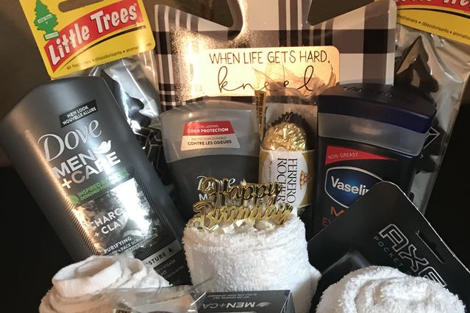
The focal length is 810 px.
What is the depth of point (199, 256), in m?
0.540
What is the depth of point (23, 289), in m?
0.754
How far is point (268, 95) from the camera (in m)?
0.651
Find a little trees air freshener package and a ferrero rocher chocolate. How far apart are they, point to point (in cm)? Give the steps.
Little trees air freshener package: pixel (440, 26), depth ≈ 62.8 cm
Ferrero rocher chocolate: pixel (289, 159), depth ≈ 61.8 cm
Offset across the image ≈ 15.7 cm
Depth offset = 62.8 - 61.8 = 1.0 cm
Distance = √(offset across the image² + depth offset²) = √(15.7² + 1.0²) = 15.7 cm
